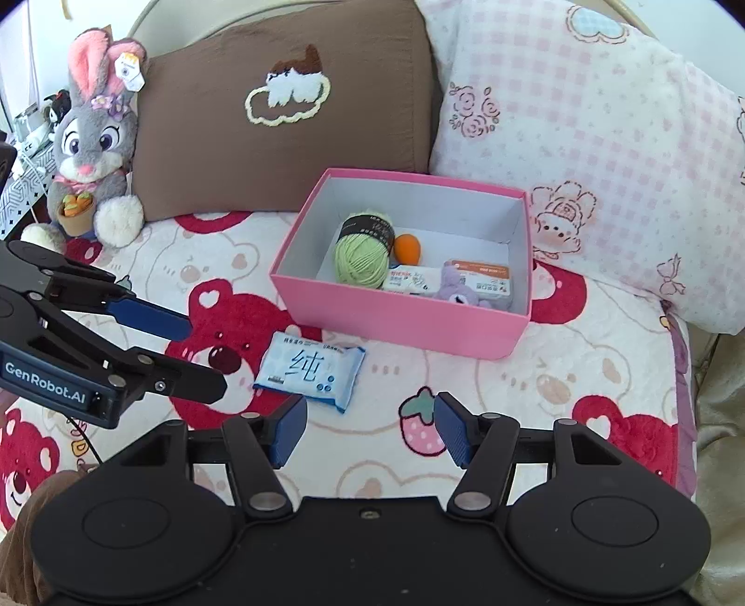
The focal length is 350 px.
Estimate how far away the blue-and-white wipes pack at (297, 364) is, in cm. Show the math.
Real size: about 12.2 cm
Endpoints: (264, 354), (355, 381)
Apparent size = sqrt((355 - 264)^2 + (381 - 354)^2) = 95 px
Distance = focal length * real size / apparent size = 350 * 12.2 / 95 = 44.9 cm
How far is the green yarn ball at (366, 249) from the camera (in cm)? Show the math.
Real size: about 7.2 cm
Endpoints: (335, 243), (390, 254)
Apparent size = sqrt((390 - 335)^2 + (254 - 243)^2) = 56 px
Distance = focal length * real size / apparent size = 350 * 7.2 / 56 = 45.0 cm
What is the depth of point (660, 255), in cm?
36.7
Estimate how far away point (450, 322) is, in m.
0.359
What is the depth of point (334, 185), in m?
0.492
